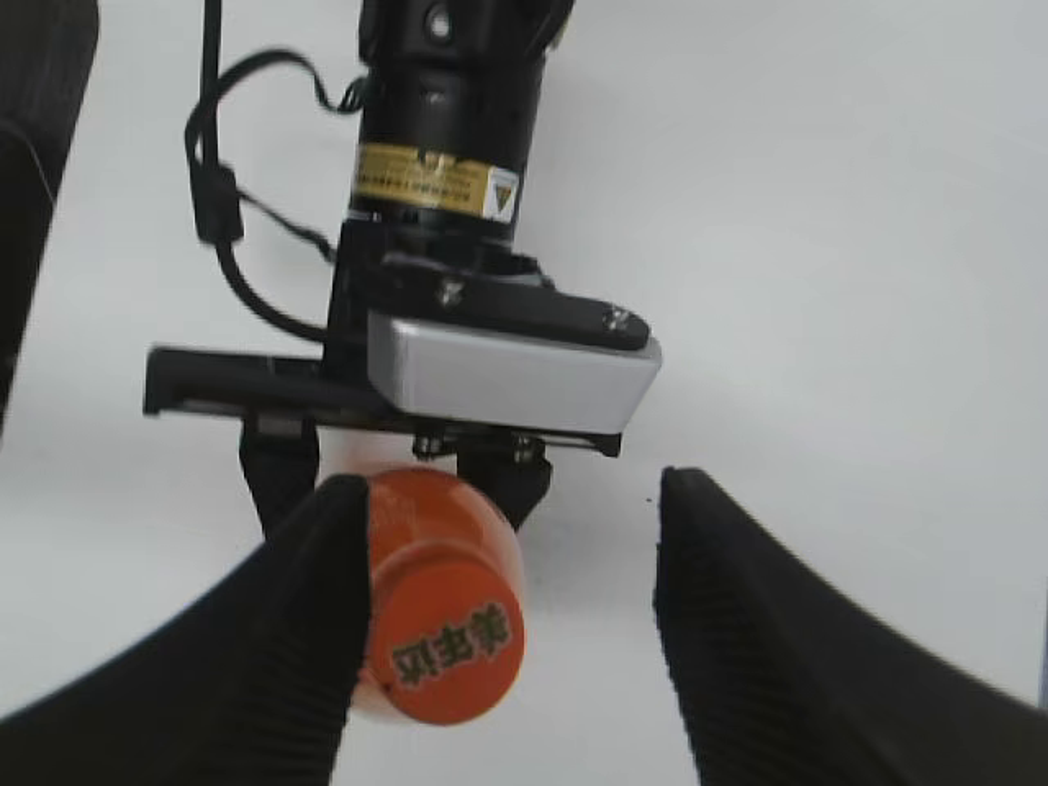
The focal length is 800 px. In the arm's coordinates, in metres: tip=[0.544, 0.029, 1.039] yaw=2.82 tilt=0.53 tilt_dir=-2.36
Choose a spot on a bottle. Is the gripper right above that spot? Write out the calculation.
Bottle: at (446, 642)
Going straight down, the gripper lands at: (429, 479)
Offset right in the image ≈ -0.007 m, after correcting for the viewing angle (in raw pixels, the point is right of the landing spot)
Offset up in the image ≈ -0.022 m
Image right, in the arm's axes = (cos(yaw), sin(yaw)) = (cos(2.82), sin(2.82)) = (-0.949, 0.316)
Image up, in the arm's axes = (-sin(yaw), cos(yaw)) = (-0.316, -0.949)
Move = offset right × image right + offset up × image up = -0.007 × (-0.949, 0.316) + (-0.022) × (-0.316, -0.949) = (0.014, 0.019) m
Goal = tip + move = (0.544, 0.029) + (0.014, 0.019) = (0.558, 0.048) m
Distance to move = √(0.014² + 0.019²) = 0.024 m
Lined up (within 0.02 m)? 0.024 ≥ 0.02, so no
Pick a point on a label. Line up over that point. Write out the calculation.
Label: at (395, 172)
Going straight down, the gripper lands at: (429, 479)
Offset right in the image ≈ -0.005 m
Offset up in the image ≈ 0.087 m
Image right, in the arm's axes = (cos(yaw), sin(yaw)) = (cos(2.82), sin(2.82)) = (-0.949, 0.316)
Image up, in the arm's axes = (-sin(yaw), cos(yaw)) = (-0.316, -0.949)
Move = offset right × image right + offset up × image up = -0.005 × (-0.949, 0.316) + 0.087 × (-0.316, -0.949) = (-0.023, -0.084) m
Goal = tip + move = (0.544, 0.029) + (-0.023, -0.084) = (0.521, -0.055) m
Distance to move = √((-0.023)² + (-0.084)²) = 0.087 m
Lined up already (within 0.02 m)? 0.087 ≥ 0.02, so no
